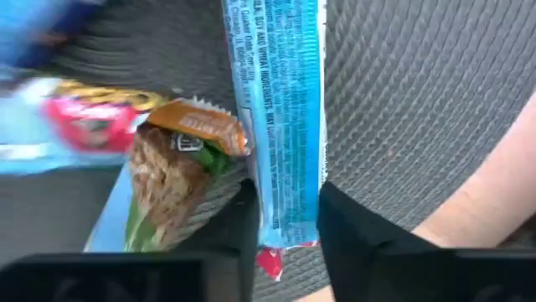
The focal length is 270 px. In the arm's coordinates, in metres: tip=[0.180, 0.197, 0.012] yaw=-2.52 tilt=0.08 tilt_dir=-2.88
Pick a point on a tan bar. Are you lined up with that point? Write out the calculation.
Tan bar: at (172, 168)
Going straight down, the gripper lands at: (293, 197)
Error right in the image ≈ -0.044 m
Error up in the image ≈ 0.017 m
Image right, in the arm's axes = (cos(yaw), sin(yaw)) = (cos(-2.52), sin(-2.52)) = (-0.813, -0.582)
Image up, in the arm's axes = (-sin(yaw), cos(yaw)) = (0.582, -0.813)
Move = error right × image right + error up × image up = -0.044 × (-0.813, -0.582) + 0.017 × (0.582, -0.813) = (0.046, 0.012) m
Target = tip + move = (0.180, 0.197) + (0.046, 0.012) = (0.226, 0.209) m
Distance to move = √(0.046² + 0.012²) = 0.048 m
Lined up (within 0.02 m)? 0.048 ≥ 0.02, so no
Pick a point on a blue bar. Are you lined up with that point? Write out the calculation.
Blue bar: at (280, 100)
Going straight down, the gripper lands at: (293, 197)
Error right in the image ≈ -0.007 m
Error up in the image ≈ 0.040 m
Image right, in the arm's axes = (cos(yaw), sin(yaw)) = (cos(-2.52), sin(-2.52)) = (-0.813, -0.582)
Image up, in the arm's axes = (-sin(yaw), cos(yaw)) = (0.582, -0.813)
Move = error right × image right + error up × image up = -0.007 × (-0.813, -0.582) + 0.040 × (0.582, -0.813) = (0.029, -0.028) m
Target = tip + move = (0.180, 0.197) + (0.029, -0.028) = (0.209, 0.169) m
Distance to move = √(0.029² + (-0.028)²) = 0.040 m
Lined up (within 0.02 m)? 0.040 ≥ 0.02, so no
